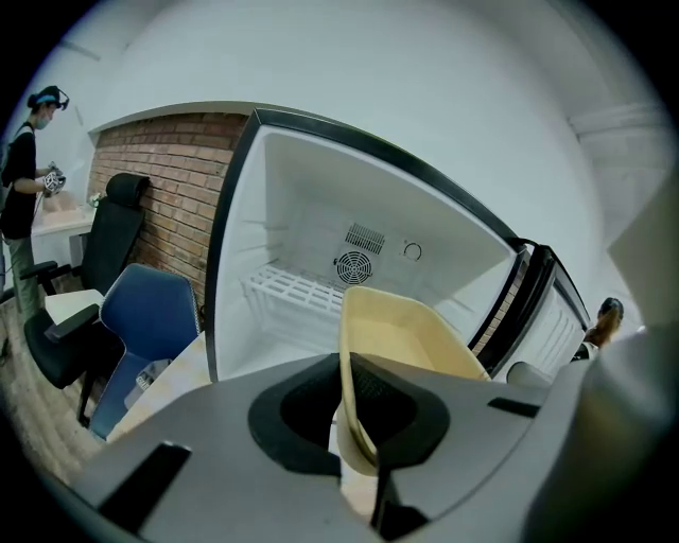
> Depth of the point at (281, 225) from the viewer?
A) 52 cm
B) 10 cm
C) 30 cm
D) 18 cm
C
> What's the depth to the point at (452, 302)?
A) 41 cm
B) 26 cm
B
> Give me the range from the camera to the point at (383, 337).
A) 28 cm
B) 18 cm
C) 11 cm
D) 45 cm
B
